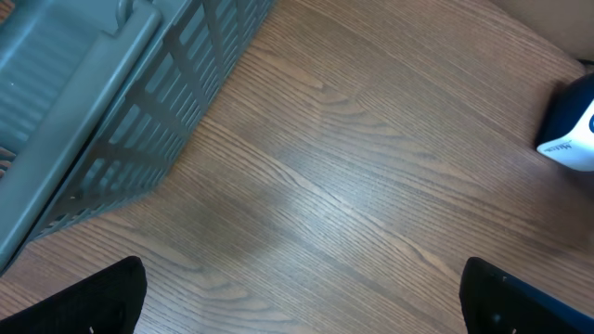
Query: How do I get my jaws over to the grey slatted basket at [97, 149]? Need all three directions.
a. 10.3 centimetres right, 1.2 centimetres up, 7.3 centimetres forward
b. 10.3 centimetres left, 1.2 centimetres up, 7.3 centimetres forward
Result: b
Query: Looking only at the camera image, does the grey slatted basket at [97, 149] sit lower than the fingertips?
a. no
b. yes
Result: a
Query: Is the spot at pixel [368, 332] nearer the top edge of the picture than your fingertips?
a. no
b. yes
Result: a
